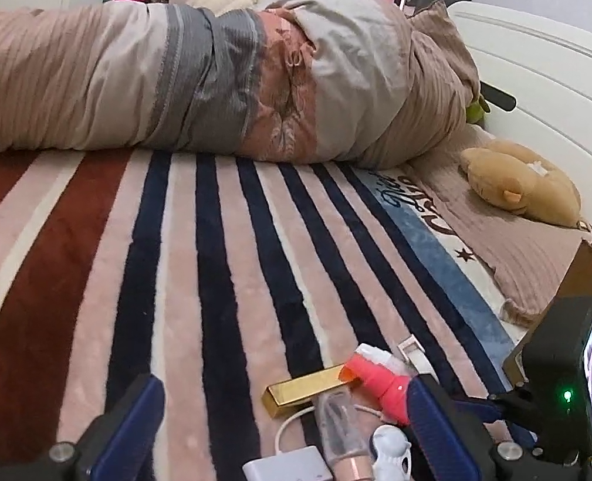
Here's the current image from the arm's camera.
The spot at (33, 342) closer than 34 centimetres to the lens? Write 1 for yes and 0 for no.
Answer: 1
Can you estimate how far the spot at (495, 328) is from the spot at (31, 183)? Use a full sentence.
Answer: distance from the spot at (31, 183) to the spot at (495, 328) is roughly 62.1 centimetres
Depth estimate for the spot at (428, 178), please. Use a full sentence.
Answer: In this image, the depth of the spot at (428, 178) is roughly 70.9 centimetres.
Find the depth of the spot at (495, 328). Use a full sentence.
Answer: The range from the camera to the spot at (495, 328) is 39.1 centimetres.
Which is farther away in this picture, the spot at (519, 191) or the spot at (98, 246)? Use a full sentence.
Answer: When the spot at (519, 191) and the spot at (98, 246) are compared by camera distance, the farther is the spot at (519, 191).
How far off is the spot at (31, 183) from whoever took this picture? Use a full sentence.
Answer: In camera coordinates, the spot at (31, 183) has a depth of 37.4 centimetres.
Judging from the image, how far is the spot at (33, 342) from the spot at (519, 191)? Reply in plain English.
Answer: Straight-line distance, the spot at (33, 342) to the spot at (519, 191): 66.7 centimetres.
